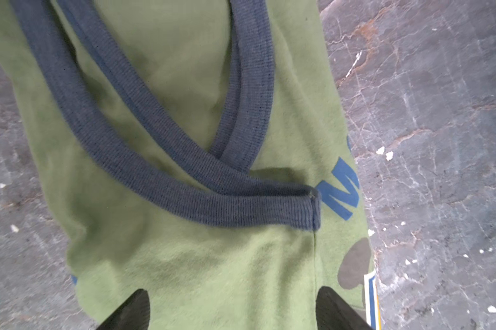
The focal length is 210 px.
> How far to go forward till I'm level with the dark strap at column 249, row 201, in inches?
1.7 inches
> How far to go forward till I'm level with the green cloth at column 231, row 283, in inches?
1.1 inches
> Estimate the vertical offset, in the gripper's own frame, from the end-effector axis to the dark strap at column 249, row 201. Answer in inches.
Up 0.9 inches
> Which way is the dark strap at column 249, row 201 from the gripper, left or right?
Right
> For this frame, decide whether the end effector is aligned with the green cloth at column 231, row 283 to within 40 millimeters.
Yep
